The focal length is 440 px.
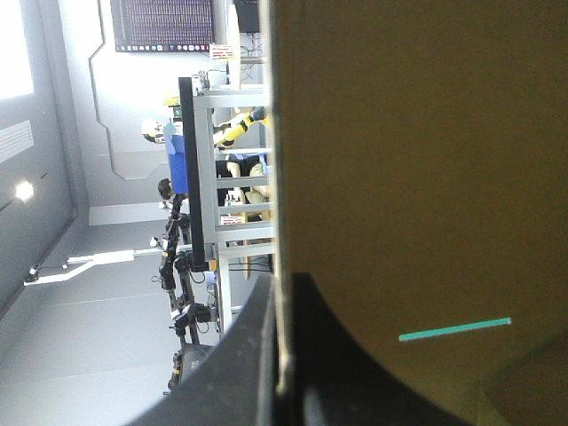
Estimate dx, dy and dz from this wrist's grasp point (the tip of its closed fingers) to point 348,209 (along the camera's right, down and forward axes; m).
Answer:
(0.019, -0.026, 0.010)

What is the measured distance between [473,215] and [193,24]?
476.8 cm

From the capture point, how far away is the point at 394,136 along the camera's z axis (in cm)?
12.7

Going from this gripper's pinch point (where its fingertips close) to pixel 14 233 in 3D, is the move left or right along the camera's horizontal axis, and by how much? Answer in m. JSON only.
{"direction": "left", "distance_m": 2.293}

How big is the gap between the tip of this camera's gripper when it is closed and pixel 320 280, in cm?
2.0

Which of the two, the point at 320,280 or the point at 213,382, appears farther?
the point at 320,280

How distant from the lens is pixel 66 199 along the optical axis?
4.65m

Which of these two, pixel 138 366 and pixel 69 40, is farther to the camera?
pixel 69 40

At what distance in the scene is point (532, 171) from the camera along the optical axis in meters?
0.14

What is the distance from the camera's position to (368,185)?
13.0cm

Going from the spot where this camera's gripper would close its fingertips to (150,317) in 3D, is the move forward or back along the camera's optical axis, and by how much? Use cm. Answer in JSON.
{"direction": "forward", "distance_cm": 344.2}

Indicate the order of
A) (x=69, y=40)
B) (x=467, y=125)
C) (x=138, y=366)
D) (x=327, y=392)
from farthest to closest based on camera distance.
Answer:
(x=69, y=40) > (x=138, y=366) > (x=467, y=125) > (x=327, y=392)

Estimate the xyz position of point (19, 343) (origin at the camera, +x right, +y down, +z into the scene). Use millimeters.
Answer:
(-1942, 1135, 3310)

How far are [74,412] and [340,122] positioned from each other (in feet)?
10.79

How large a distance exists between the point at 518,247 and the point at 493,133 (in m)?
0.04

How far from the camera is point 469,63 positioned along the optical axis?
0.13 meters

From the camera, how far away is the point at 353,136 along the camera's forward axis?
12.4cm

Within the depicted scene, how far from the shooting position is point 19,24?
12.746 ft

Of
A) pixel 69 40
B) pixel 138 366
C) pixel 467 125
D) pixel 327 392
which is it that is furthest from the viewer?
pixel 69 40

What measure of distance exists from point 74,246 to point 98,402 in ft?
7.14

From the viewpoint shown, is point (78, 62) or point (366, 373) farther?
point (78, 62)

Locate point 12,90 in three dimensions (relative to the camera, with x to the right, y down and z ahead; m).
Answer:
(-2.299, -0.871, 3.814)

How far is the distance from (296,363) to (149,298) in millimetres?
3955

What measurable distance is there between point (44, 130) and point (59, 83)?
1.651ft

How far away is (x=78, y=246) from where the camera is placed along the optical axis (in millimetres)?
4628

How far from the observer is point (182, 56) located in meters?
4.57

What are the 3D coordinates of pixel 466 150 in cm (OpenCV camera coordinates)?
(5.6, -1.2, 13.4)
